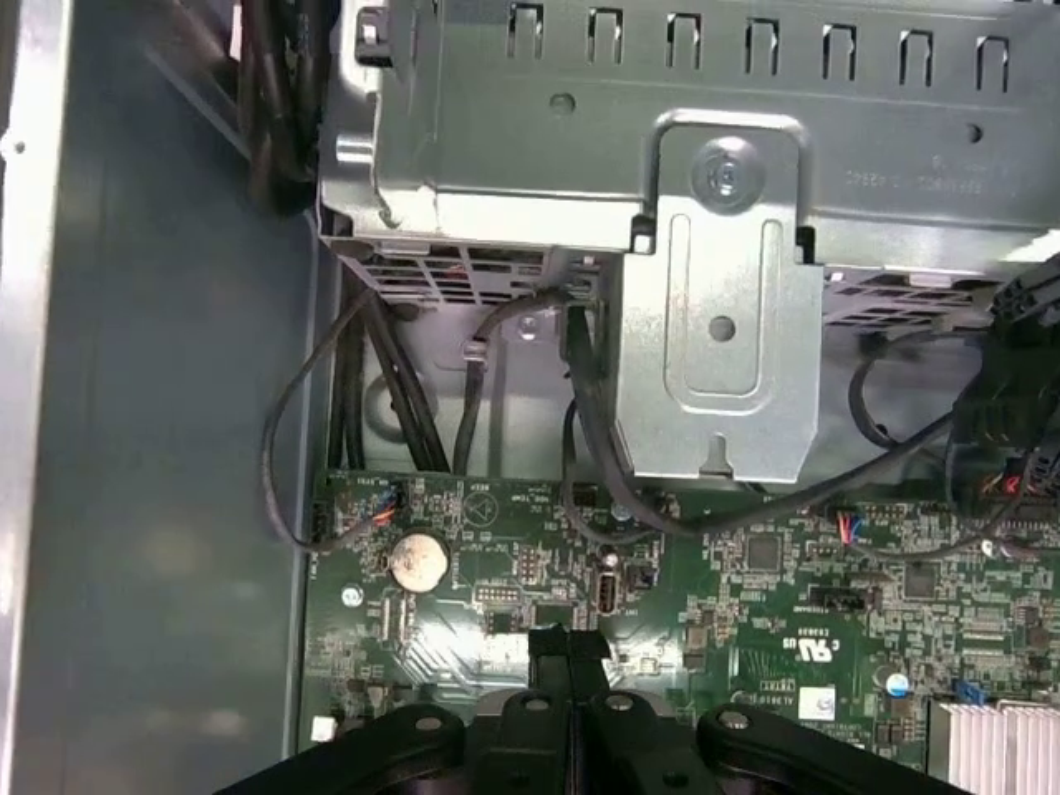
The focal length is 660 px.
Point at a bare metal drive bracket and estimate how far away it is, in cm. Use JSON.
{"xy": [716, 332], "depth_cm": 15.7}
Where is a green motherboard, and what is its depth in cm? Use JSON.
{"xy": [770, 616], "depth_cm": 23.7}
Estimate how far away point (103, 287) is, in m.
0.115
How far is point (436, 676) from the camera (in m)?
0.234
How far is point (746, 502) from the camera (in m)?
0.236
